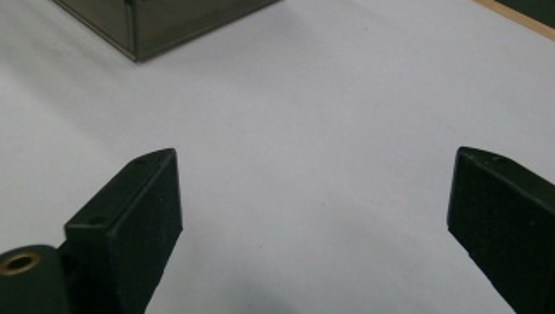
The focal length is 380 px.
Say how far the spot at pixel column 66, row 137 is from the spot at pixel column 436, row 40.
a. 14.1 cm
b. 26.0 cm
b.
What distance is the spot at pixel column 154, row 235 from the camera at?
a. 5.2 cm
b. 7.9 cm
b.
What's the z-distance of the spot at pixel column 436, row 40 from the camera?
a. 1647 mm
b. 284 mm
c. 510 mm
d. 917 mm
b.
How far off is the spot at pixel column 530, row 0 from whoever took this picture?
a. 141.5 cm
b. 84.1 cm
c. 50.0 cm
a.
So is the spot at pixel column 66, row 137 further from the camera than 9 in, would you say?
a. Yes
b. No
b.
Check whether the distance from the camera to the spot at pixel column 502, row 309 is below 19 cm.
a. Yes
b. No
a.
